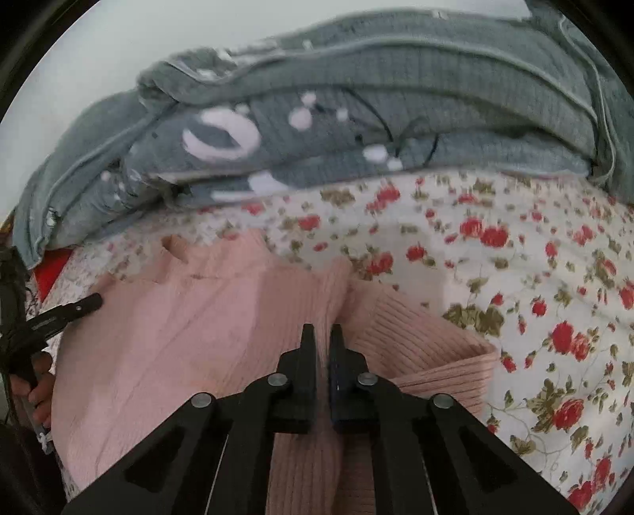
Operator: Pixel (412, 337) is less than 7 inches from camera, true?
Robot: yes
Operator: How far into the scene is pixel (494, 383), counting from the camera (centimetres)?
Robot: 9 centimetres
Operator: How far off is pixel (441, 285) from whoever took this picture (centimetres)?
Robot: 14 centimetres
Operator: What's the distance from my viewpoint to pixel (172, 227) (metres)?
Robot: 0.29 metres
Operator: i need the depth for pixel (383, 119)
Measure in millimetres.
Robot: 186 millimetres
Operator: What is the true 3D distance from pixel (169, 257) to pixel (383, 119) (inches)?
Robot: 9 inches
